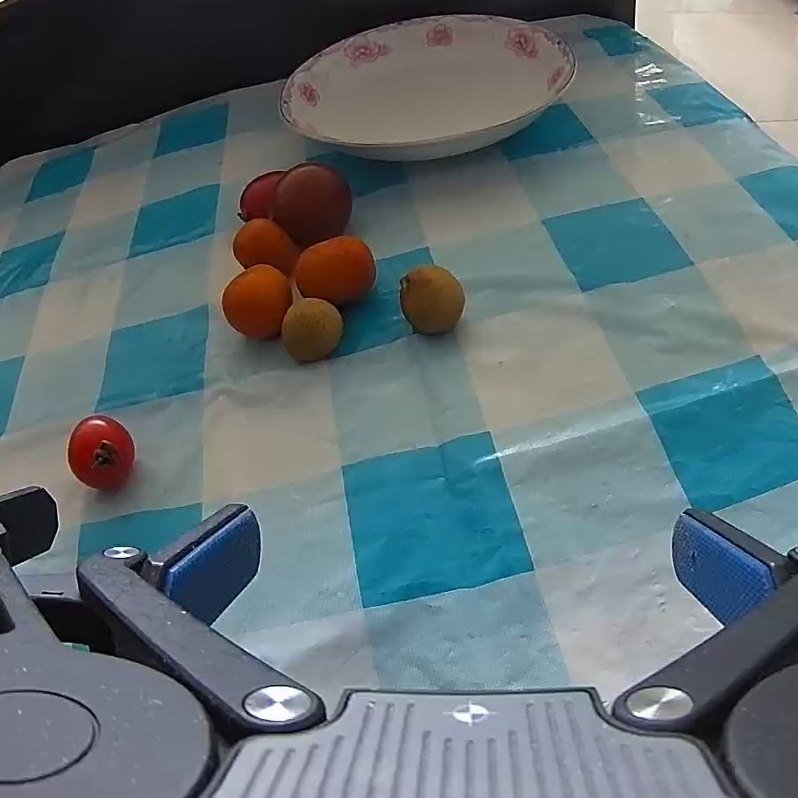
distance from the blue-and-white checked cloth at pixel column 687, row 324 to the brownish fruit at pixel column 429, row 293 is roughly 101 mm
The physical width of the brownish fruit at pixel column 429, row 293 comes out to 25 mm.
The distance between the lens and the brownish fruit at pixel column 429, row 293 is 245 mm.
